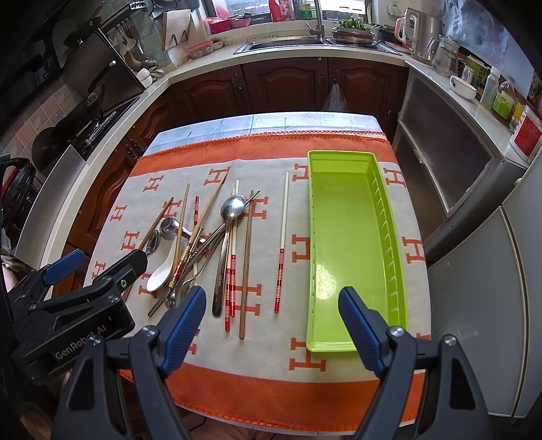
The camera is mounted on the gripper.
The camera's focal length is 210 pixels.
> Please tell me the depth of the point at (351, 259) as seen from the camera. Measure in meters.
0.273 meters.
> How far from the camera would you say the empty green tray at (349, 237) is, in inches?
11.4 inches.
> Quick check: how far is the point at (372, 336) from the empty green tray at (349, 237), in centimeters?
22.8 centimeters.
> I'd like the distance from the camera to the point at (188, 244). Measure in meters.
0.307 meters.
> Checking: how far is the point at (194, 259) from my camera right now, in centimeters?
30.2 centimeters.
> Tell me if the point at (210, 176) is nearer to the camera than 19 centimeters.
No.
